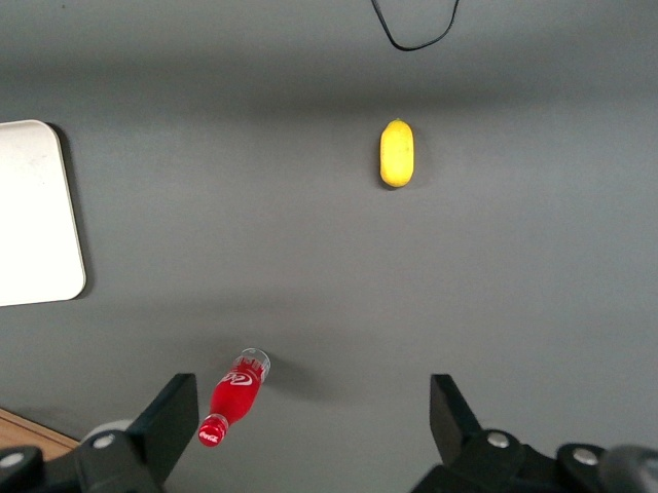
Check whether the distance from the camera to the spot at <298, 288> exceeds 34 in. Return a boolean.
False
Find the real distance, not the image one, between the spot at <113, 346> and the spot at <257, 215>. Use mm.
About 297 mm.
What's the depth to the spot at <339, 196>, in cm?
Approximately 57.0 cm.
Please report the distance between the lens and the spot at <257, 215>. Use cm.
Roughly 57.8 cm.
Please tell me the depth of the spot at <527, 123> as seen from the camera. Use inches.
21.6 in or so.
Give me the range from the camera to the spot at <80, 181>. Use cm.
57.9 cm from the camera.
